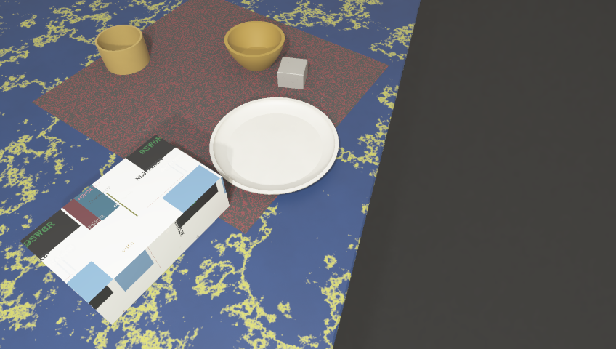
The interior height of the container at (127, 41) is 36 millimetres.
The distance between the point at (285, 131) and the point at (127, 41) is 310 millimetres.
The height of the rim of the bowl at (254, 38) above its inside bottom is 33 millimetres.
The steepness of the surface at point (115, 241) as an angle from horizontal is 0 deg.
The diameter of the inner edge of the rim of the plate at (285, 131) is 154 millimetres.
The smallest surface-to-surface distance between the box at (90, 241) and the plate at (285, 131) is 19 millimetres.
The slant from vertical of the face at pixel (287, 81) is 0 deg.
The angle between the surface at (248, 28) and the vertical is 17 deg.
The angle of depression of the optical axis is 52 deg.
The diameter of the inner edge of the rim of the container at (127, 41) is 61 millimetres.
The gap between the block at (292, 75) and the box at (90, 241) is 197 millimetres.
